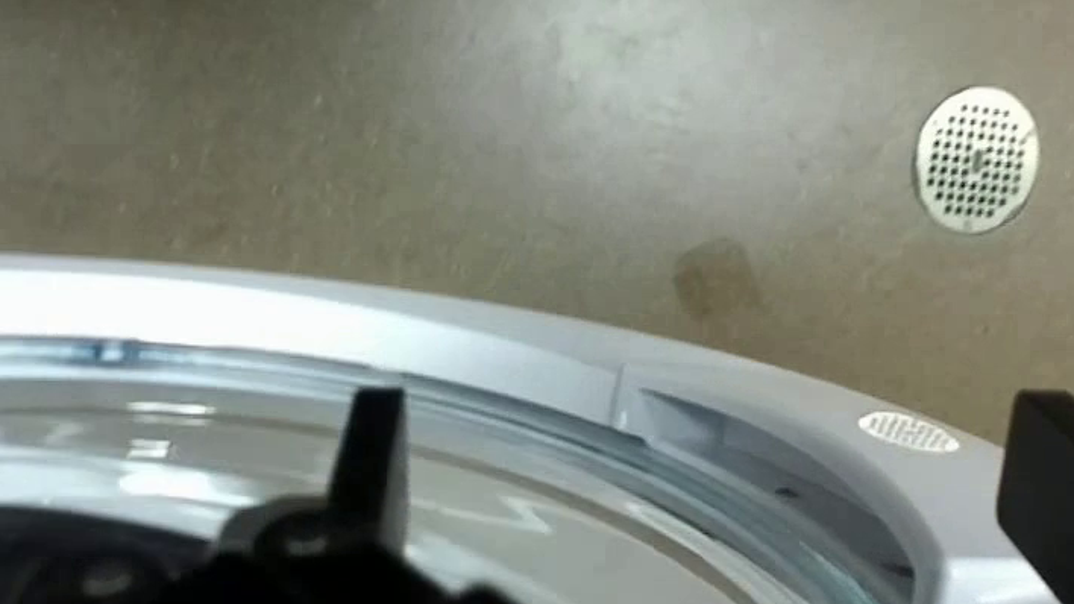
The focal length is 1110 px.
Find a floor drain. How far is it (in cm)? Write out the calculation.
Location: (979, 132)
Opposite edges: (976, 87), (976, 232)
Size in pixels = 232 - 87 = 145 px
True size: about 13.4 cm
Distance from the camera = focal length * true size / size in pixels = 1110 * 13.4 / 145 = 102.6 cm
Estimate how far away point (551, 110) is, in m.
0.915
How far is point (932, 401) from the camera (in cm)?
106.0
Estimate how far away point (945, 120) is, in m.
1.010
